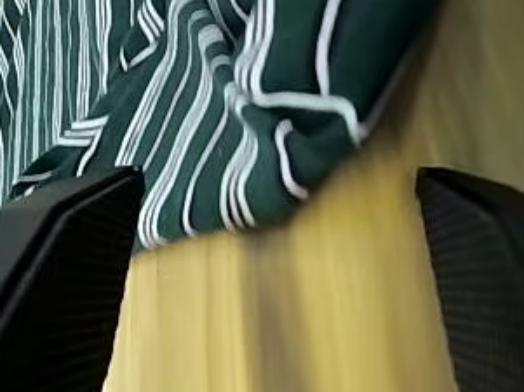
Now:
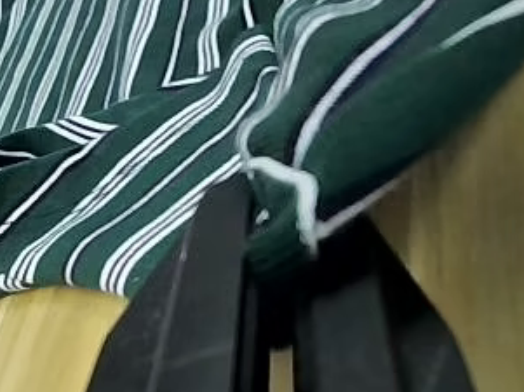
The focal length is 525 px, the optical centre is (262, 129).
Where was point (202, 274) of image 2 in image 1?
on the gripper
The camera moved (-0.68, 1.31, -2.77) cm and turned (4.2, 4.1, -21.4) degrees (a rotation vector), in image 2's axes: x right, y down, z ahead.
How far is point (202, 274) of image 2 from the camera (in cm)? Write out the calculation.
Same point in image 1: it moves with the camera, so can't triangulate
Depth ≈ 6.8 cm
